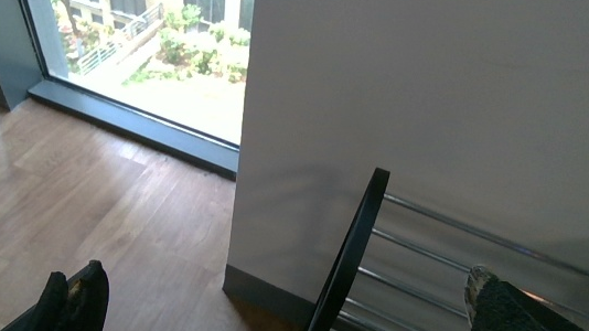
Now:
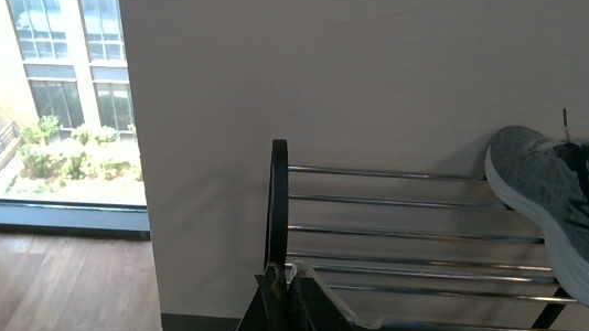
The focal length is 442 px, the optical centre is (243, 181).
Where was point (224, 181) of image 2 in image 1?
[316, 178]
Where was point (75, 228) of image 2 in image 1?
[178, 150]
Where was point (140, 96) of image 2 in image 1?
[255, 75]
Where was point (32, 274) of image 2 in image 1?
[131, 181]
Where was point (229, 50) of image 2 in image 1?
[358, 57]
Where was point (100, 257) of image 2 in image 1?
[192, 184]
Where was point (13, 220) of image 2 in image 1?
[128, 125]
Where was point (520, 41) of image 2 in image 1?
out of view
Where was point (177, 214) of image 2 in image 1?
[262, 190]
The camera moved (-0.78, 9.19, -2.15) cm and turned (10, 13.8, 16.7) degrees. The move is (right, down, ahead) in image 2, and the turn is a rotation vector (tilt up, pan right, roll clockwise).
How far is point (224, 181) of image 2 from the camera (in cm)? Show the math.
Match in image 1: (316, 178)
Lens distortion: small
Without the rotation = (316, 178) rotated by (-10, -13.8, -16.7) degrees = (218, 249)
Disparity in y = 249 - 181 = 68 px
Pixels from centre = 249 - 181 = 68 px
Depth = (focal length * move down - pixels from centre * move ahead) / disparity = (442 * 9.19 - 68 * (-2.15)) / 68 = (4061.98 - (-146.2)) / 68 = 4208.18 / 68 = 61.9 cm
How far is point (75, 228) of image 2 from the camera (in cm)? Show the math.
Match in image 1: (178, 150)
Lens distortion: small
Without the rotation = (178, 150) rotated by (-10, -13.8, -16.7) degrees = (68, 265)
Disparity in y = 265 - 228 = 37 px
Pixels from centre = 265 - 181 = 84 px
Depth = (focal length * move down - pixels from centre * move ahead) / disparity = (442 * 9.19 - 84 * (-2.15)) / 37 = (4061.98 - (-180.6)) / 37 = 4242.58 / 37 = 114.7 cm
